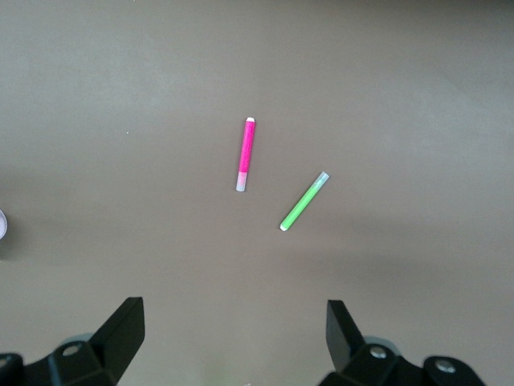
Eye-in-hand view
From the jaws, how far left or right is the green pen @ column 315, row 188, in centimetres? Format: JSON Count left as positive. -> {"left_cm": -11.7}
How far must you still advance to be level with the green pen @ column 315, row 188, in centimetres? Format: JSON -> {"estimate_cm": 41.1}
